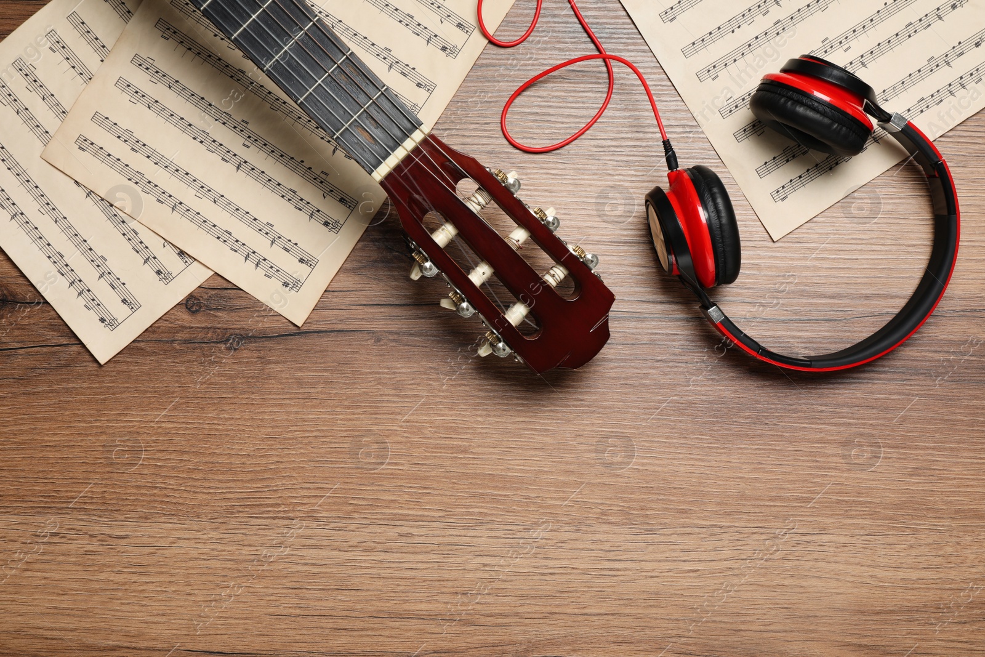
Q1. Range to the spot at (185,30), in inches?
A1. 19.5 inches

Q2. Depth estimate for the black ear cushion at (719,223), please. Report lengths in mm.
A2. 439 millimetres

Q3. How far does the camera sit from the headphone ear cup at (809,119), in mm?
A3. 436 millimetres

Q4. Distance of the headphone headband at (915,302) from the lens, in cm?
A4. 47.4 centimetres

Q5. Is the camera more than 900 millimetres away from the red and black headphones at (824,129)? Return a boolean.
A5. false

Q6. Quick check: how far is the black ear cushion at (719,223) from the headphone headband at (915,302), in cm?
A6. 15.8 centimetres

